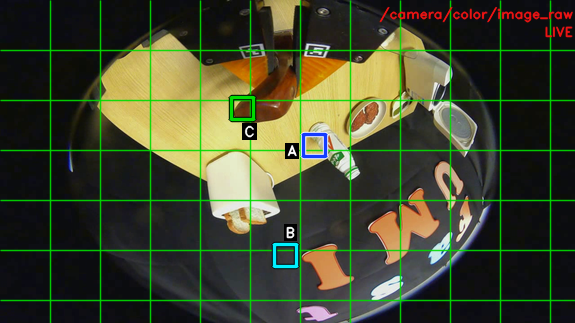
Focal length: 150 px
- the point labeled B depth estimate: 522 mm
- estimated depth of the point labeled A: 512 mm
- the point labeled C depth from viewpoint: 75 mm
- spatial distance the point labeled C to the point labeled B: 703 mm
